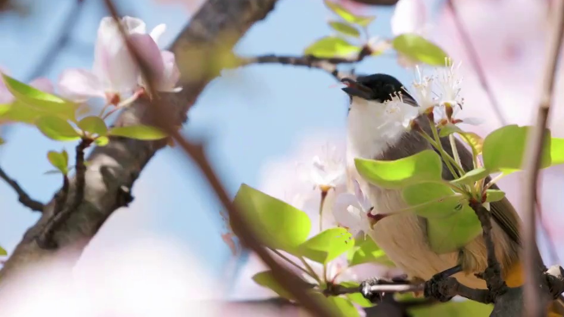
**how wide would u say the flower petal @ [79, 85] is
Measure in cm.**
about 1.5 centimetres

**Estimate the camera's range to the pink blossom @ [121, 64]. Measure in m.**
about 0.511 metres

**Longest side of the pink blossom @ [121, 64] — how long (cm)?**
about 5.3 centimetres

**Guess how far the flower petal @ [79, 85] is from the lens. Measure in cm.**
about 51.2 centimetres

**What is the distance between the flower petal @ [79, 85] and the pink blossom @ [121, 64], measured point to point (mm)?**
about 22 millimetres

